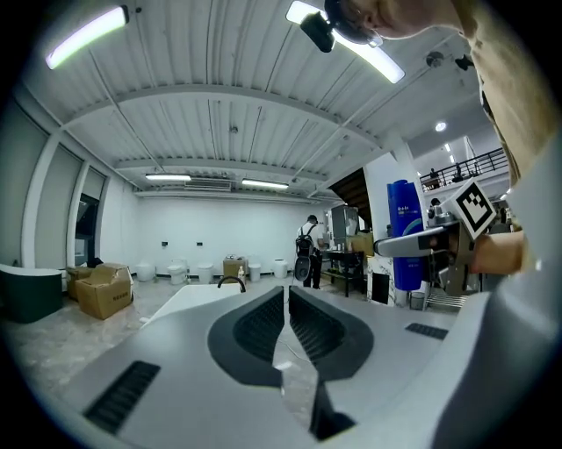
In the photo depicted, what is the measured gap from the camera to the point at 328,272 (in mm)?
2823

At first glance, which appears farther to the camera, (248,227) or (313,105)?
(248,227)

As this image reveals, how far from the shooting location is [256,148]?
7.712 feet

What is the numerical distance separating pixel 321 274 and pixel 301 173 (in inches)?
108.69

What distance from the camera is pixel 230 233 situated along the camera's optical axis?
384.8 centimetres

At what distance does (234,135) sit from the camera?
6.378 ft

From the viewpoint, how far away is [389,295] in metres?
1.312

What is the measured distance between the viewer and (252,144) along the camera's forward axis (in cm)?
221.7

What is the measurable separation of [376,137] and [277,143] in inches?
72.54

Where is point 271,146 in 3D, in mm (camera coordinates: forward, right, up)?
(2325, -222, 1461)

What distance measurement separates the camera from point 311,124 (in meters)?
1.799

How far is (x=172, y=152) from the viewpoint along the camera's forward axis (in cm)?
202.0

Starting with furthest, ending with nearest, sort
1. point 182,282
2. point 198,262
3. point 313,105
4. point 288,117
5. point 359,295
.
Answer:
point 198,262 > point 182,282 > point 359,295 > point 288,117 > point 313,105

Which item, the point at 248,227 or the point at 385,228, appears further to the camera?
the point at 248,227

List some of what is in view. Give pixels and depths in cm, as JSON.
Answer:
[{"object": "bottle", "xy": [405, 231], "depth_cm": 15.6}]

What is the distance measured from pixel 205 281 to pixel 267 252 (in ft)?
6.573

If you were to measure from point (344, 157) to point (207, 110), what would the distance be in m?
2.748

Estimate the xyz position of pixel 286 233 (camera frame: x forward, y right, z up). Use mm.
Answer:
(4473, 114, -372)
